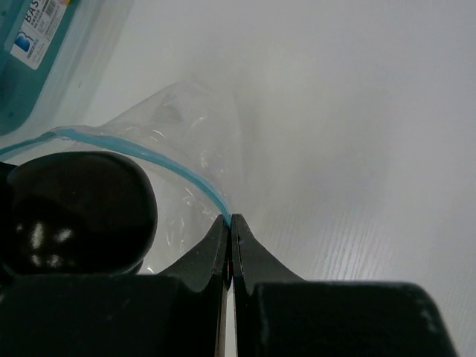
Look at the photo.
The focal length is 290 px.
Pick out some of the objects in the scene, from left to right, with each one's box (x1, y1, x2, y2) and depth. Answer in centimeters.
black rounded object: [0, 152, 157, 276], 10.3 cm
teal plastic basket: [0, 0, 79, 135], 31.7 cm

